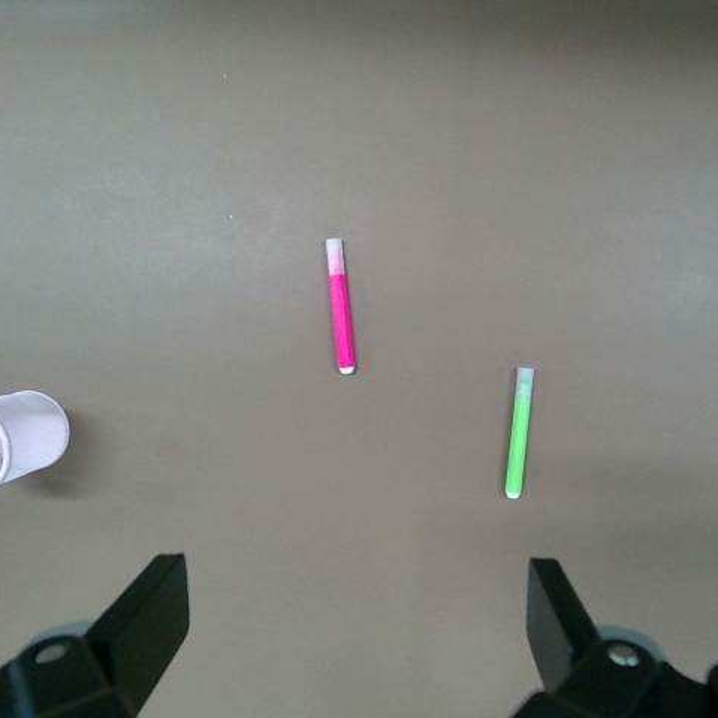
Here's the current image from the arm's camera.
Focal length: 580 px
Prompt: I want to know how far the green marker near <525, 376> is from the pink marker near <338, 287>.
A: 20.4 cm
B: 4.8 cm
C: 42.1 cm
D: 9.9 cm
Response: A

